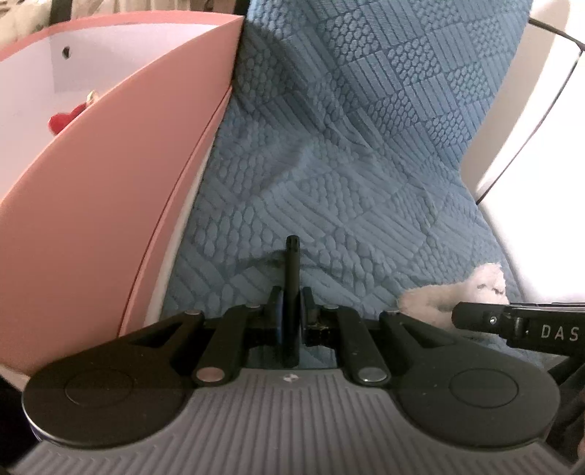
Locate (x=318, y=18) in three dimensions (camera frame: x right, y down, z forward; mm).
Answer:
(25, -231, 233)

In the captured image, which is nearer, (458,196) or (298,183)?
(298,183)

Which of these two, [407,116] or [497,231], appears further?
[497,231]

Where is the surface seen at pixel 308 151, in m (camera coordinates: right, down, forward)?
(0.014, -0.084, 0.286)

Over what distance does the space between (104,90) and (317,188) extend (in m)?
0.325

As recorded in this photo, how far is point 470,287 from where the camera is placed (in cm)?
15.5

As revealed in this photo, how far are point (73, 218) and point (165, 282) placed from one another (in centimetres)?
10.0

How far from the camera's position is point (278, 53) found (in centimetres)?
25.4

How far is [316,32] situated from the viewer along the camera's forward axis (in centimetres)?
24.5

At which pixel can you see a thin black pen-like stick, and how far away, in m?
(291, 278), 0.148 m

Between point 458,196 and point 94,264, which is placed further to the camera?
point 458,196

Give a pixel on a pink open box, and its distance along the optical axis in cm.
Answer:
[110, 190], 8.1 cm

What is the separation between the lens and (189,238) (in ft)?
0.586

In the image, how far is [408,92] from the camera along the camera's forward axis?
30.2 cm

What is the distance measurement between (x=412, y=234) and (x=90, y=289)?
251 mm

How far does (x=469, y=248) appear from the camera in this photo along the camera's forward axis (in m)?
0.261

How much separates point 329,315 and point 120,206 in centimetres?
9.1

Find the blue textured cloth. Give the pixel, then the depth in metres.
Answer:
[347, 146], 0.319 metres

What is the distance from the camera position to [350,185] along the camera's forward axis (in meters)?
0.267

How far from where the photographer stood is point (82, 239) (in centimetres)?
6.7
